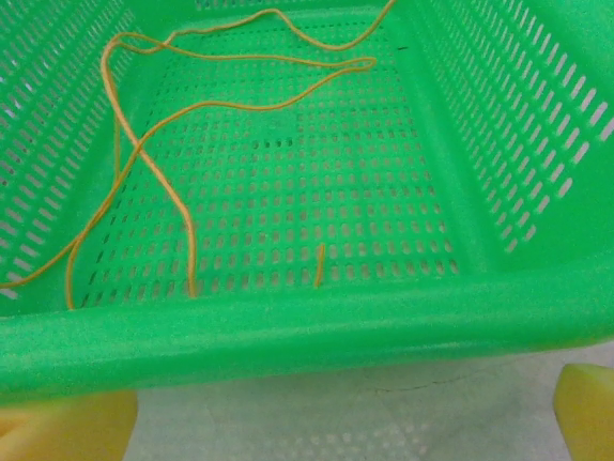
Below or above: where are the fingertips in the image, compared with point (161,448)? above
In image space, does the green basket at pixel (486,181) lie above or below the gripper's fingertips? above
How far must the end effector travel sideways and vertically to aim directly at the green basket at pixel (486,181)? right by 0.067 m, up by 0.007 m
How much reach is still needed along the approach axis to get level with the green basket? ~0.116 m
